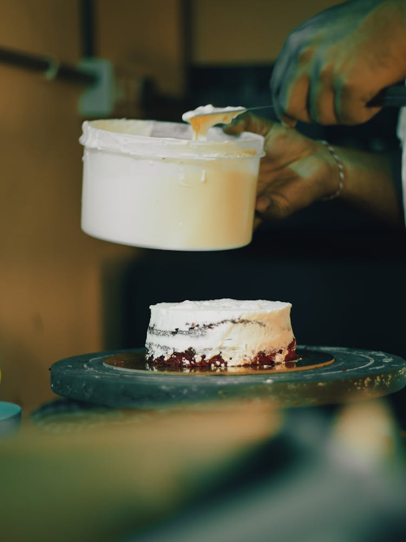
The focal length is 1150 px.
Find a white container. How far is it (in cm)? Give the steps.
Position in the image: (169, 186)
Edges: (84, 174), (255, 195)
Apparent span = sqrt((255 - 84)^2 + (195 - 174)^2) = 172 px
True span: about 15.4 cm
Depth = focal length * true span / apparent span = 1150 * 15.4 / 172 = 103.0 cm
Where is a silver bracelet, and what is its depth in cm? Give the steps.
Position in the image: (340, 171)
Edges: (329, 143), (337, 197)
Apparent span = sqrt((337 - 329)^2 + (197 - 143)^2) = 55 px
True span: about 6.4 cm
Depth = focal length * true span / apparent span = 1150 * 6.4 / 55 = 133.8 cm
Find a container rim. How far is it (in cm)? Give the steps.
Position in the image: (167, 144)
Edges: (82, 133), (262, 148)
Apparent span = sqrt((262 - 82)^2 + (148 - 133)^2) = 181 px
True span: about 16.2 cm
Depth = focal length * true span / apparent span = 1150 * 16.2 / 181 = 102.9 cm
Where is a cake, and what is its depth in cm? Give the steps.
Position in the image: (220, 334)
Edges: (146, 334), (292, 333)
Apparent span = sqrt((292 - 146)^2 + (334 - 333)^2) = 146 px
True span: about 13.3 cm
Depth = focal length * true span / apparent span = 1150 * 13.3 / 146 = 104.8 cm
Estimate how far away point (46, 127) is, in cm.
156.6
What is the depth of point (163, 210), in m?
1.027
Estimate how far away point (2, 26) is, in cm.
141.5
